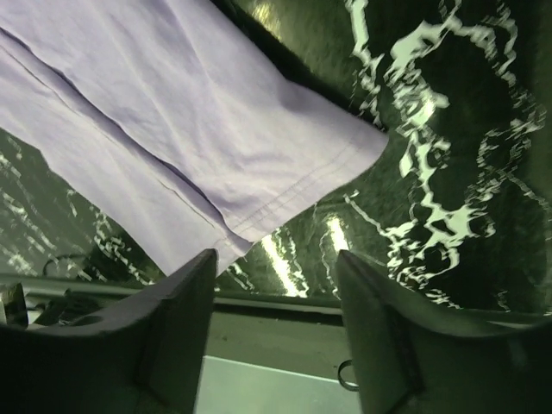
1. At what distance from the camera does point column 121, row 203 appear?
Looks like 0.306 meters.
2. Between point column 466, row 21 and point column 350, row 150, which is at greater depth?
Point column 350, row 150 is further.
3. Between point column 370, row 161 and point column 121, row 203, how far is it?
It's about 0.225 meters.
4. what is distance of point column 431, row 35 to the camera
It's 0.156 meters away.
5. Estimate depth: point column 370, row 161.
Looks like 0.202 meters.
